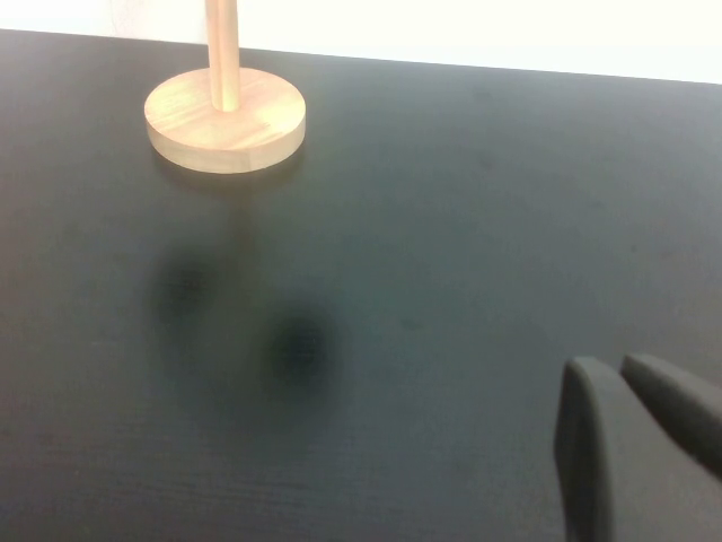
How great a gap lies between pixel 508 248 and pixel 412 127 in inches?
5.60

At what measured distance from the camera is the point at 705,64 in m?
0.559

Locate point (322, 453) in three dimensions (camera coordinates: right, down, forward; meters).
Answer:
(-0.012, 0.069, 0.271)

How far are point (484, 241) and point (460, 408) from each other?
0.122 metres

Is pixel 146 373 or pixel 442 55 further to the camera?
pixel 442 55

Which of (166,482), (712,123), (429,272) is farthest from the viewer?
(712,123)

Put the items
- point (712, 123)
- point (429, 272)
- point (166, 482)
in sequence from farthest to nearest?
1. point (712, 123)
2. point (429, 272)
3. point (166, 482)

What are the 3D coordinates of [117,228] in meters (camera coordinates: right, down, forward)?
(-0.126, -0.027, 0.369)

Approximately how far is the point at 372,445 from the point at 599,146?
0.995ft

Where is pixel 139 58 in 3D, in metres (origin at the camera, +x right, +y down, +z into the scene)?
(-0.164, -0.170, 0.529)

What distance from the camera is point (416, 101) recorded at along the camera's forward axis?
510 millimetres

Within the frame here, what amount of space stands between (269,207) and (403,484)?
19.0 cm

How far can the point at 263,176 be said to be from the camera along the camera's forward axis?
418mm

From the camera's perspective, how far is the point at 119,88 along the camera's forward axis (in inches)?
19.26

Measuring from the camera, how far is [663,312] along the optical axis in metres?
0.349

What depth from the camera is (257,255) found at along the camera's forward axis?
360 millimetres

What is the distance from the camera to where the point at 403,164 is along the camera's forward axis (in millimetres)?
440

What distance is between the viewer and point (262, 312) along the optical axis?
0.329 meters

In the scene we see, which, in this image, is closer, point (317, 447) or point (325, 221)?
point (317, 447)

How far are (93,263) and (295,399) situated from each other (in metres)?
0.134

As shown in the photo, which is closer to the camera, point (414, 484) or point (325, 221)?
point (414, 484)

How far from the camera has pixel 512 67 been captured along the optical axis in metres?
0.568

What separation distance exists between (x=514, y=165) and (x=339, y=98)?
0.142 metres
